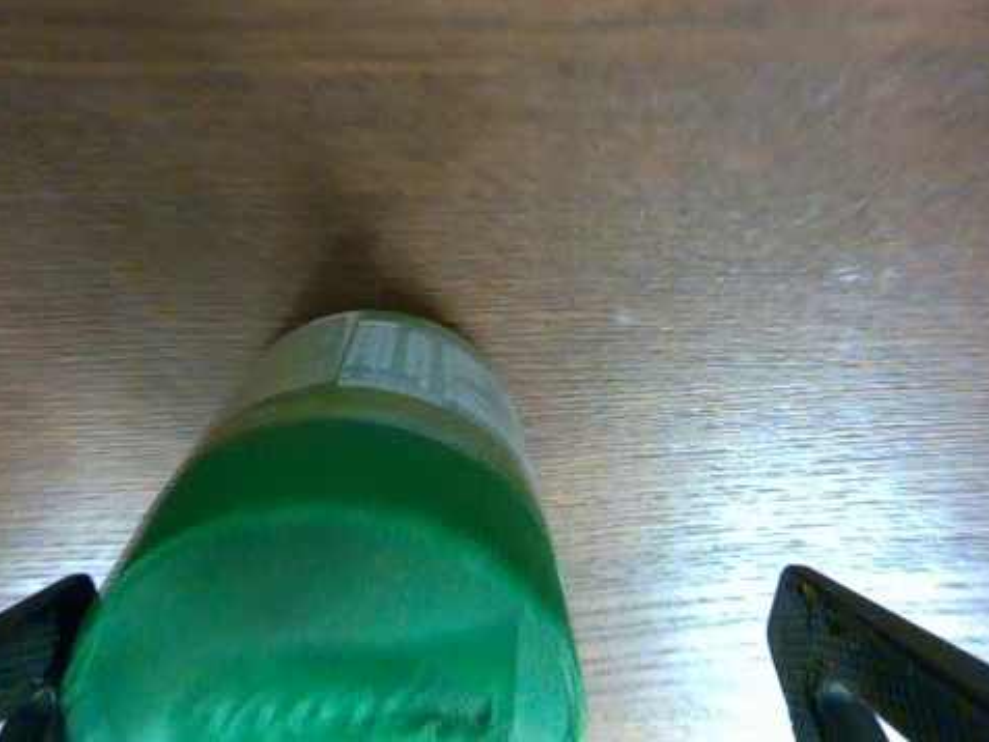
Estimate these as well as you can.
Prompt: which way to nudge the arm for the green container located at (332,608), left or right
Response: left

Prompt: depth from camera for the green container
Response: 7.9 cm

